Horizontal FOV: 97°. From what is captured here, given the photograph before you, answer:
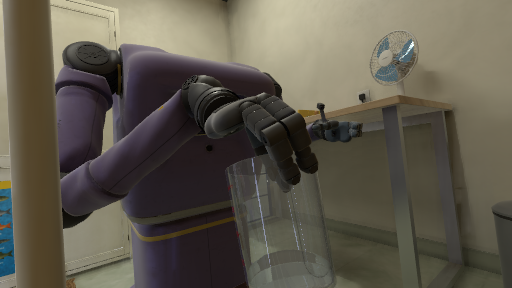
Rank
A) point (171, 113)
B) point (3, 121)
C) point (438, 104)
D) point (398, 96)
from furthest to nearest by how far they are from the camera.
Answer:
point (3, 121)
point (438, 104)
point (398, 96)
point (171, 113)

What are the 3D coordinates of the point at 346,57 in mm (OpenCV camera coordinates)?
(632, -604, 1576)

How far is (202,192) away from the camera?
637 millimetres

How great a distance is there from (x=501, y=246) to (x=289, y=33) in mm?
1897

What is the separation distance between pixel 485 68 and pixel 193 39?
2476 mm

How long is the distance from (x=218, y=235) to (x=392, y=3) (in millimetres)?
1568

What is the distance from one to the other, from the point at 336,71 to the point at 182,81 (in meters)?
1.42

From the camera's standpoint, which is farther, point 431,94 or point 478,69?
point 431,94

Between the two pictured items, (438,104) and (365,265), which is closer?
(438,104)

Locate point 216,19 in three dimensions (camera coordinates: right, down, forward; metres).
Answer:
(-0.483, -1.523, 2.759)

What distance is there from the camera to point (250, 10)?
2.46 meters

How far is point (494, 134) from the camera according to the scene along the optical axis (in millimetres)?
1014

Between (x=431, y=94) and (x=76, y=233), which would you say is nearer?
(x=431, y=94)

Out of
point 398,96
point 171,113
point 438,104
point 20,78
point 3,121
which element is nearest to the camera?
point 20,78

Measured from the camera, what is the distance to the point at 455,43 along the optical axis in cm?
110.6

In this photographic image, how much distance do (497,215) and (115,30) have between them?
7.639 ft

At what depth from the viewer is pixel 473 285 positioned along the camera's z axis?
961 millimetres

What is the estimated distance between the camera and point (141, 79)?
0.46 metres

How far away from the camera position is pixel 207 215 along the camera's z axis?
0.68 meters

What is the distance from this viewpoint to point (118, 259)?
152.3cm

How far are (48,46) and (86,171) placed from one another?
22.5cm

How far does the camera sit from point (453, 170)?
44.73 inches

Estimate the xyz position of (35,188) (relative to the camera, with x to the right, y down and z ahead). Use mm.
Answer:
(-140, 28, 143)
